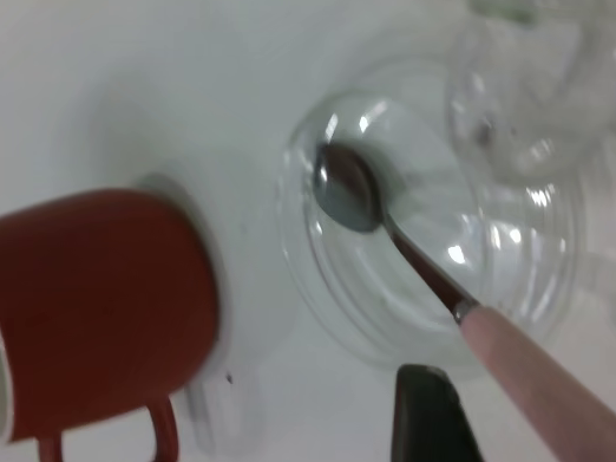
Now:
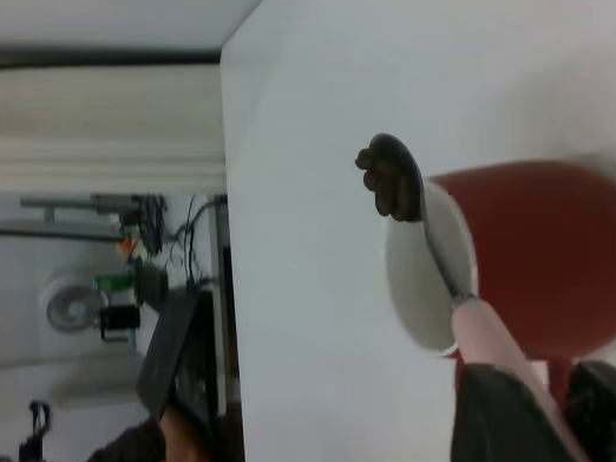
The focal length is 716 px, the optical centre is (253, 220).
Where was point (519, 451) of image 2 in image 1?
on the gripper
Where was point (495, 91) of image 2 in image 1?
[69, 123]
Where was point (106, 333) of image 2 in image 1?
out of view
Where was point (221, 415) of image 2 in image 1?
out of view
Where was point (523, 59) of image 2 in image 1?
[82, 86]
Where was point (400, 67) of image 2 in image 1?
out of view
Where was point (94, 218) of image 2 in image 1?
out of view
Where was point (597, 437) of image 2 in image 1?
on the gripper
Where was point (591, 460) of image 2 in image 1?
on the gripper
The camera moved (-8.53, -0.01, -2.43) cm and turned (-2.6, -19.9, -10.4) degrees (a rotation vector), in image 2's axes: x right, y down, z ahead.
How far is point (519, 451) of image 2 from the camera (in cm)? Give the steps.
In image 1: it moves with the camera, so can't triangulate
Depth ≈ 9.4 cm
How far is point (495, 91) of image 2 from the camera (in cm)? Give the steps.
In image 1: (69, 123)
Lens distortion: small
With the camera's turn undone = (69, 123) rotated by (2.6, 19.9, 10.4) degrees = (343, 83)
Disparity in x = 343 - 495 = -152 px
Pixels from centre = 343 - 253 = 90 px
Depth = (focal length × move right - pixels from centre × move ahead) / disparity = (716 × (-8.53) - 90 × (-2.43)) / (-152) = (-6107.48 - (-218.7)) / (-152) = -5888.78 / (-152) = 38.7 cm
